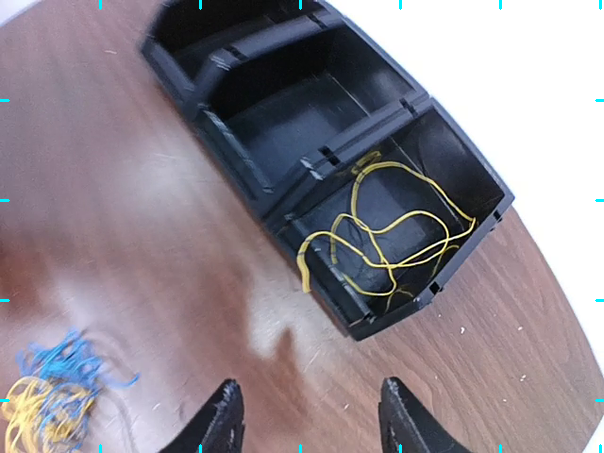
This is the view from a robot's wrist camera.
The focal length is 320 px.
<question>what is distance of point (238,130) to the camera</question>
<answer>30.0 cm.</answer>
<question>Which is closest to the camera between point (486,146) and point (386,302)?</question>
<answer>Point (386,302).</answer>
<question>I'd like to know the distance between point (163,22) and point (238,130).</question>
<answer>14.8 cm.</answer>
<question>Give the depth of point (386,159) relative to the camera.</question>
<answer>31.8 cm.</answer>
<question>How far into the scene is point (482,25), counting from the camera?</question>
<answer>26.4 cm.</answer>
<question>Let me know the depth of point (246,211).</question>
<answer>28.1 cm.</answer>
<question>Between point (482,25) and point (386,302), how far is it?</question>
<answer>30.7 cm.</answer>
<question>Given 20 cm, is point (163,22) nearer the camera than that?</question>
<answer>No.</answer>
